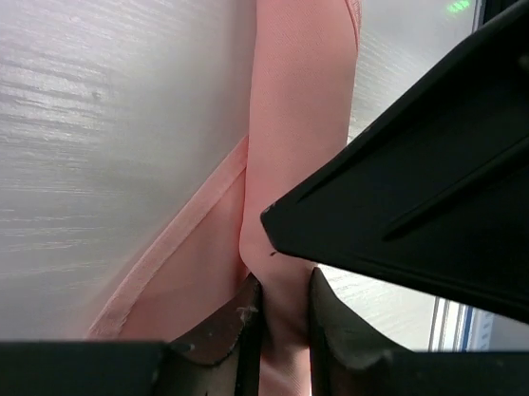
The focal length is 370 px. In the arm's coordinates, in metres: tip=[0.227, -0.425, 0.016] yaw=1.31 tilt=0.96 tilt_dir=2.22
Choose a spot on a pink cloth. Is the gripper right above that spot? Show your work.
Pink cloth: pixel (216, 241)
Spot straight below the gripper: (267, 270)
Offset right in the image ≈ -0.025 m
Offset up in the image ≈ 0.016 m
Image right, in the arm's axes = (cos(yaw), sin(yaw)) = (cos(1.31), sin(1.31)) = (0.258, 0.966)
Image up, in the arm's axes = (-sin(yaw), cos(yaw)) = (-0.966, 0.258)
Move = offset right * image right + offset up * image up = -0.025 * (0.258, 0.966) + 0.016 * (-0.966, 0.258) = (-0.022, -0.020) m
Goal = tip + move = (0.227, -0.425) + (-0.022, -0.020) = (0.205, -0.445) m
Distance to move = sqrt((-0.022)^2 + (-0.020)^2) = 0.030 m
Lined up (within 0.02 m)? 0.030 >= 0.02, so no
